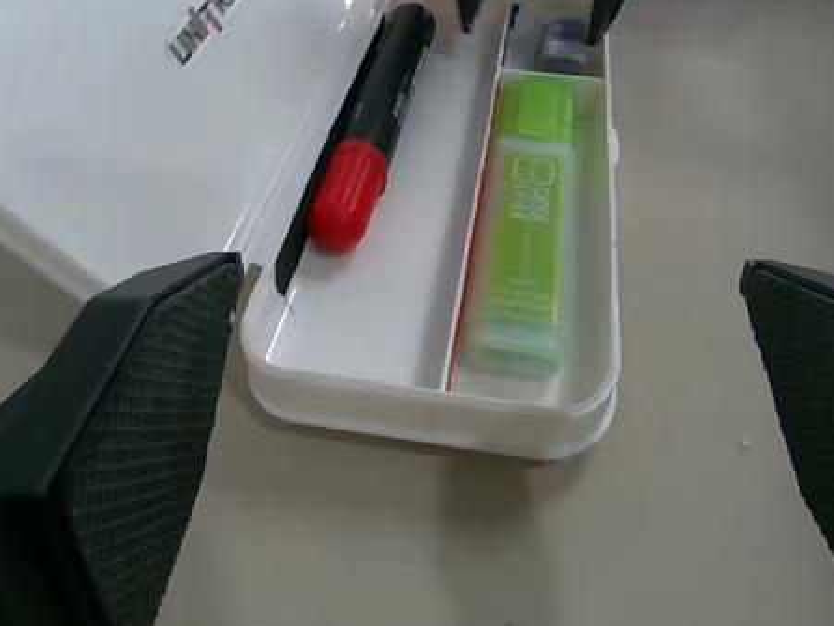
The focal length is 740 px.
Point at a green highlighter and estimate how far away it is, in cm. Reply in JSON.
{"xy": [516, 302], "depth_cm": 17.9}
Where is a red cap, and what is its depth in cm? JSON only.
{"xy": [356, 177], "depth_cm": 20.8}
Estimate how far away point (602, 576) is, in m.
0.14
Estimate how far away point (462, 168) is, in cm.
23.2
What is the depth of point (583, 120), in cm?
23.3
